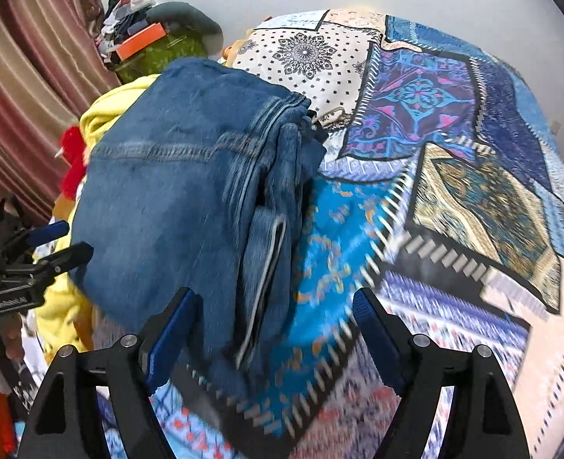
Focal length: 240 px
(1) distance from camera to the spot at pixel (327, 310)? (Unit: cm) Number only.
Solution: 15.1
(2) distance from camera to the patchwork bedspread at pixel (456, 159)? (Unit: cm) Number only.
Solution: 18.2
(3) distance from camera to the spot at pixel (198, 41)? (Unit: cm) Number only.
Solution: 110.2
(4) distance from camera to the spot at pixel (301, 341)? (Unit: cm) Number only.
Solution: 14.7
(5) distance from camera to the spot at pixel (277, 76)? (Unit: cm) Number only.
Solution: 34.5
